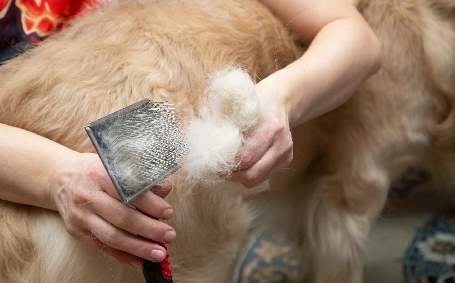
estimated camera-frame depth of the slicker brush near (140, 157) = 48.2 cm
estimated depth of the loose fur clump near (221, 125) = 55.0 cm
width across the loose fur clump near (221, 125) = 5.2 cm
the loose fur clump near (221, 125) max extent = 11.3 cm
